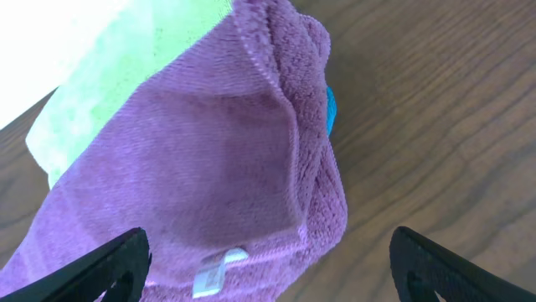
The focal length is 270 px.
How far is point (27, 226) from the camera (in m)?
0.246
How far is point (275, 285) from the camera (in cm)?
17.2
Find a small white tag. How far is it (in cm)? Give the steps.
Location: (209, 279)
Opposite edges: (202, 261), (223, 278)
Span in pixels = √((223 − 202)² + (278 − 261)²) = 27 px
True span ≈ 1.5 cm
Depth = focal length × true span / span in pixels = 270 × 1.5 / 27 = 15.0 cm
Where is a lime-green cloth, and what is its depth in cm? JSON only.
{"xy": [159, 26], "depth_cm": 20.4}
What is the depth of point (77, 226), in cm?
16.4
